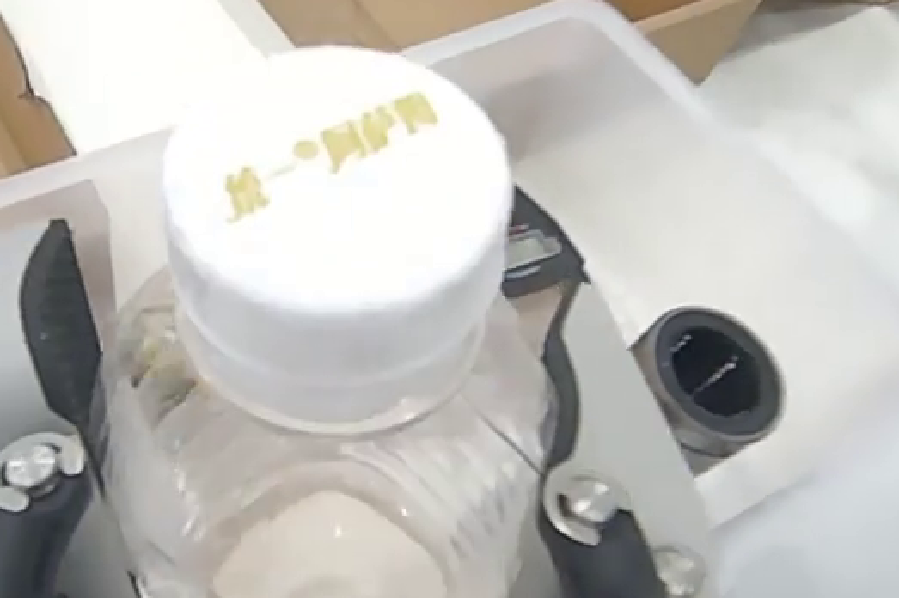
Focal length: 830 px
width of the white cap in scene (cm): 3.3
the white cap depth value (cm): 8.1
